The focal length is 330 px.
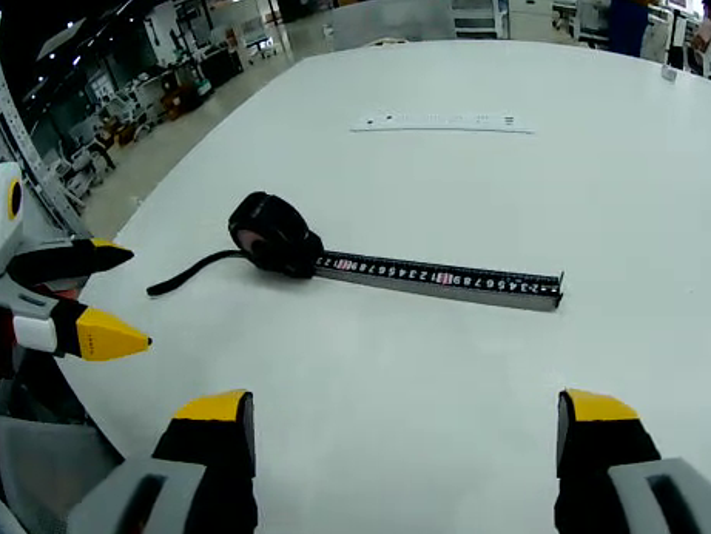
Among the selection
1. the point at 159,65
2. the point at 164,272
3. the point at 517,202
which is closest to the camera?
the point at 517,202

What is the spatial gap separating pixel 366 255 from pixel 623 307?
260 mm

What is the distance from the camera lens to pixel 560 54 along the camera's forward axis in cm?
60.9

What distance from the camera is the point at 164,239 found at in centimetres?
47.9

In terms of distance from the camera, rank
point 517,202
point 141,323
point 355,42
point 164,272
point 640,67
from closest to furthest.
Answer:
point 517,202 < point 141,323 < point 164,272 < point 640,67 < point 355,42

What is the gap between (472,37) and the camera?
220.5 centimetres

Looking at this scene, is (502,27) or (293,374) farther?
(502,27)

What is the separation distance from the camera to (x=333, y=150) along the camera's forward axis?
19.35 inches

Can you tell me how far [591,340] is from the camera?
0.700ft

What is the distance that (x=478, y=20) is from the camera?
2.07m

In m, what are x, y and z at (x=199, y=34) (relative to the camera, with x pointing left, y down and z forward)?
(2.816, -3.725, 3.992)

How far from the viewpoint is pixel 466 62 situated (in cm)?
64.3

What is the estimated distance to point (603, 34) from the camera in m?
1.76

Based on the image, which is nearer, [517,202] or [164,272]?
[517,202]

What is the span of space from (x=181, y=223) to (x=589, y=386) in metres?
0.58

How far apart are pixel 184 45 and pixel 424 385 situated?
18.561 feet

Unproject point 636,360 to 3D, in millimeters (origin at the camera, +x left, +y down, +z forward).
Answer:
(-225, 84, 187)

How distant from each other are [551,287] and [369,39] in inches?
43.21

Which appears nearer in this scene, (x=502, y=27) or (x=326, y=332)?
(x=326, y=332)

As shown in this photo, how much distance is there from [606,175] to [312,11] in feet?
21.90

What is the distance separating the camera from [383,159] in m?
0.44

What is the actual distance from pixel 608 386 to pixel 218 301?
1.295 feet

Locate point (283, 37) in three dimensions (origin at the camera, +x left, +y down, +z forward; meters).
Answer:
(1.440, -3.911, 4.594)
